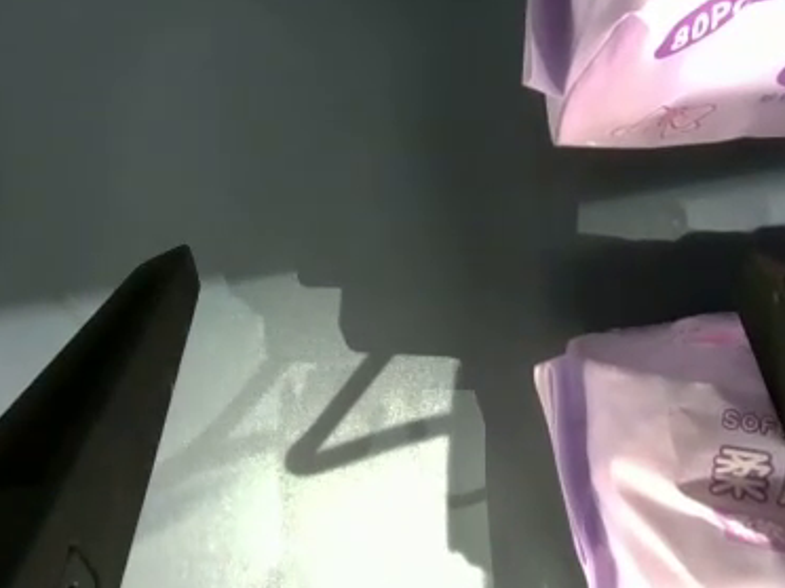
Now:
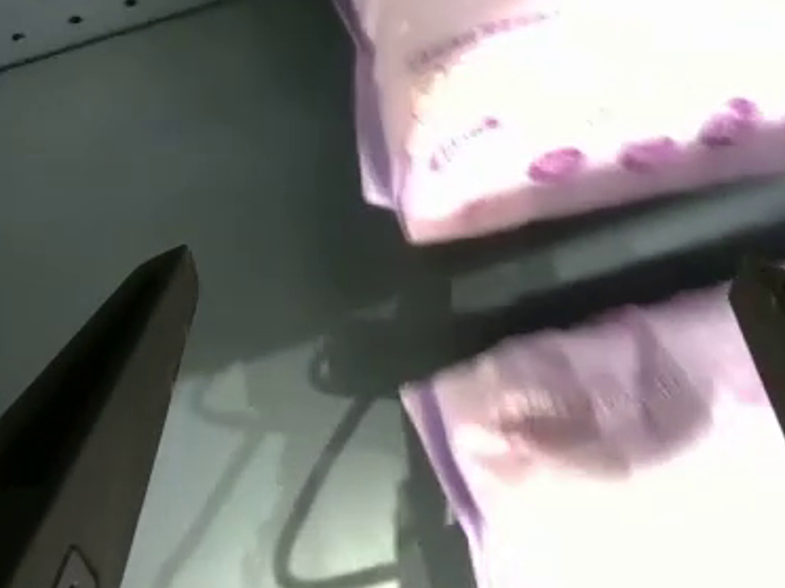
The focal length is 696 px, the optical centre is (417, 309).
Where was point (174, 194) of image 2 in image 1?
[231, 20]
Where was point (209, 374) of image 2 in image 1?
[254, 277]
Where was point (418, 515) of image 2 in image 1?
[499, 504]
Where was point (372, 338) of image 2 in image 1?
[475, 265]
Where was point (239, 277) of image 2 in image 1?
[307, 152]
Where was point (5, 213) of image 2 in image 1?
[4, 15]
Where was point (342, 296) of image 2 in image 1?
[444, 200]
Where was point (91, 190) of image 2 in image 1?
out of view
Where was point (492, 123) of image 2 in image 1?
out of view
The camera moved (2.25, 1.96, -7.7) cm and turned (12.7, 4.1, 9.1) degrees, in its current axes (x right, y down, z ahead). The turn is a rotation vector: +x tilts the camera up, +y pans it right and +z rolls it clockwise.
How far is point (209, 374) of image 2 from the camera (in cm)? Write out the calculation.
In image 1: (254, 277)
Lens distortion: small
Corrected for the turn = (254, 277) rotated by (-12.7, -4.1, -9.1) degrees = (206, 464)
Shift in y = 464 − 374 = 90 px
Pixels from centre = 464 − 309 = 155 px
Depth = (focal length × move down − pixels from centre × move ahead) ÷ shift = (696 × 1.96 − 155 × (-7.7)) ÷ 90 = (1364.16 − (-1193.5)) ÷ 90 = 2557.66 ÷ 90 = 28.4 cm
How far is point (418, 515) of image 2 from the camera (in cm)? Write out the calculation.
In image 1: (499, 504)
Lens distortion: small
Corrected for the turn = (499, 504) rotated by (-12.7, -4.1, -9.1) degrees = (499, 668)
Shift in y = 668 − 515 = 153 px
Pixels from centre = 668 − 309 = 359 px
Depth = (focal length × move down − pixels from centre × move ahead) ÷ shift = (696 × 1.96 − 359 × (-7.7)) ÷ 153 = (1364.16 − (-2764.3)) ÷ 153 = 4128.46 ÷ 153 = 27.0 cm
